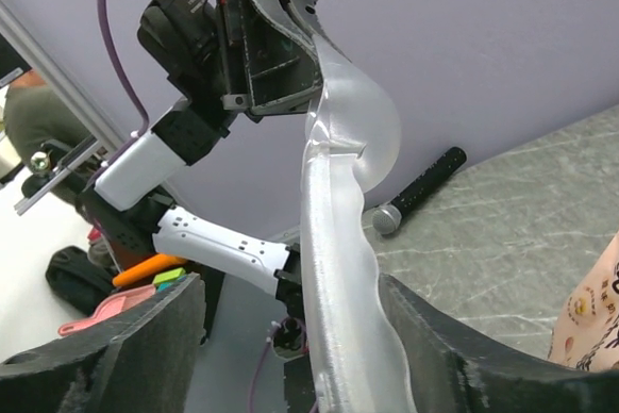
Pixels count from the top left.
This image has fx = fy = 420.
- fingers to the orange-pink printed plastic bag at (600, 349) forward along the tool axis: 1.6 inches
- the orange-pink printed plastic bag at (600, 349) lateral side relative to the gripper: Right
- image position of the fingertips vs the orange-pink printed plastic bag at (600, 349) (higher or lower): Higher
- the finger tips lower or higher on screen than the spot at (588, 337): Higher
